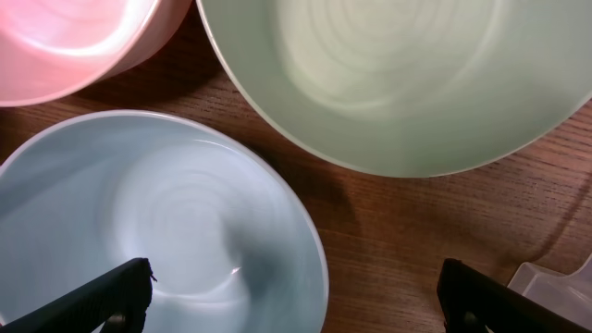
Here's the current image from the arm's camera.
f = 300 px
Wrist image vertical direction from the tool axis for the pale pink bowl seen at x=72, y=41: Up
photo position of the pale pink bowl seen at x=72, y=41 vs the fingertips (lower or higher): Higher
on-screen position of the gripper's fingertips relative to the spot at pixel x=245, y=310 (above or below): Above
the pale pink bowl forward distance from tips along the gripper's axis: 66 mm
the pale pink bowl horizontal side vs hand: Left
